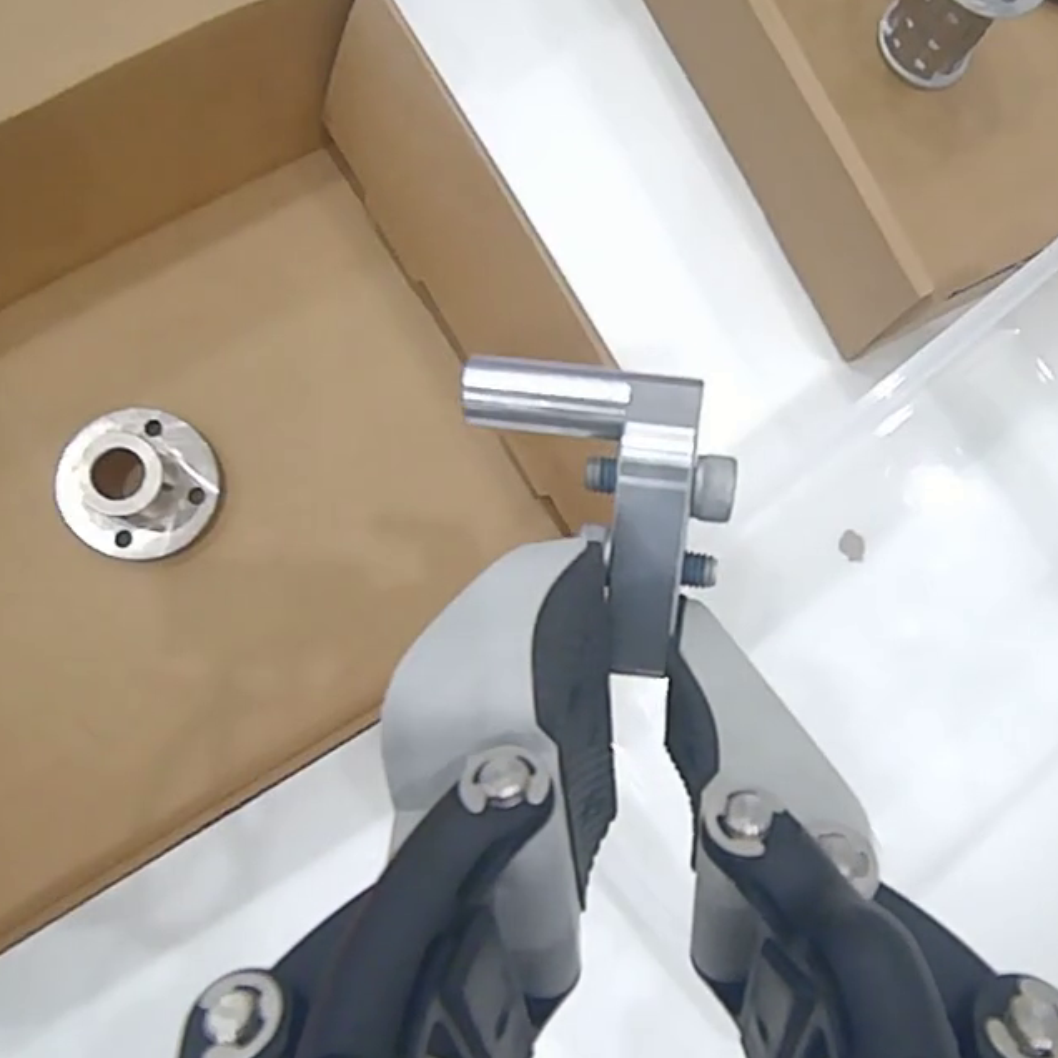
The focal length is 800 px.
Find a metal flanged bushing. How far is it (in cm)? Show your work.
Position in the image: (133, 471)
Edges: (55, 484), (220, 484)
Size in pixels = 220 - 55 = 165 px
Actual size ~ 5.9 cm
Distance = focal length * actual size / size in pixels = 800 * 5.9 / 165 = 28.6 cm
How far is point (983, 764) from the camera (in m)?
0.345
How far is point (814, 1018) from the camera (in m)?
0.074
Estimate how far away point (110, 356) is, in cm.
30.0
